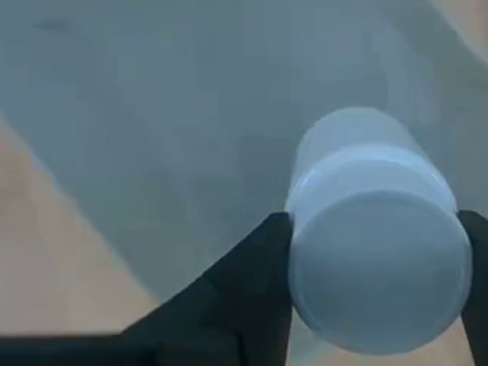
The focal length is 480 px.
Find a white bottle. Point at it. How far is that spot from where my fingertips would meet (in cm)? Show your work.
Where the fingertips would meet: pixel (358, 237), depth ~ 10.9 cm
White bottle: pixel (369, 238), depth ~ 8.4 cm
Forward = object depth - fingertip depth = 8.4 - 10.9 = -2.5 cm
Right of the fingertips ~ 0.0 cm
Down from the fingertips ~ -0.4 cm
Distance = sqrt(forward**2 + right**2 + down**2) = sqrt((-2.5)**2 + 0.0**2 + (-0.4)**2) = 2.5 cm
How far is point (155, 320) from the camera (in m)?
0.060
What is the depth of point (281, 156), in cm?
23.2
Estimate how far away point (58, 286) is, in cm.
24.8
